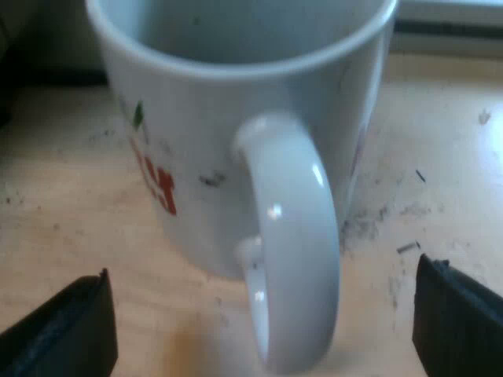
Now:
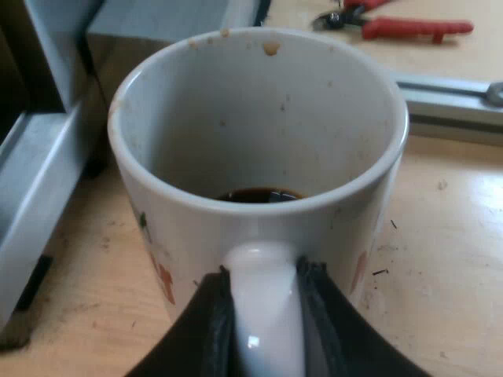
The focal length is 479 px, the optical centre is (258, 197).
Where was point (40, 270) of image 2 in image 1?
out of view
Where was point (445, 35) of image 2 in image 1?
out of view
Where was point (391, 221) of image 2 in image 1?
[416, 171]
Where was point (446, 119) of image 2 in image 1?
[483, 27]
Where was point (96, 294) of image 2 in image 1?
out of view
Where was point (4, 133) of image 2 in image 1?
out of view
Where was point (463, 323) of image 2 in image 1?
out of view
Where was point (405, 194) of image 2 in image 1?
[434, 133]
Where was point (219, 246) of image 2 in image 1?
moved
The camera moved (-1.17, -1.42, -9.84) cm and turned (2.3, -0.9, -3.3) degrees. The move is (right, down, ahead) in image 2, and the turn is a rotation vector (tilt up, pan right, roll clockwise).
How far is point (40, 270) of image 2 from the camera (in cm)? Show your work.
Same point in image 1: out of view, so can't triangulate
Depth by eye: about 28.3 cm
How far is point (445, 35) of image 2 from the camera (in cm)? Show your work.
Same point in image 1: out of view, so can't triangulate
Depth by eye: about 43.6 cm
